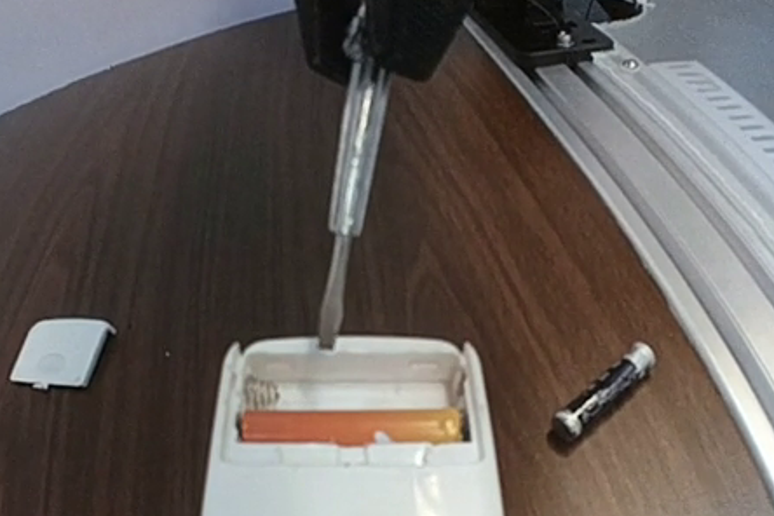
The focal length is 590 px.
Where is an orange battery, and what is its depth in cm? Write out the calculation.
Location: (260, 426)
Edges: (241, 429), (462, 426)
Span in the image = sqrt((462 - 241)**2 + (429 - 426)**2) = 221 px
Actual span ~ 4.3 cm
Depth = focal length * actual span / span in the image = 590 * 4.3 / 221 = 11.5 cm
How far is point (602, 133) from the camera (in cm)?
27.2
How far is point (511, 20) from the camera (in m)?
0.357
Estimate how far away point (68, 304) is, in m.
0.272
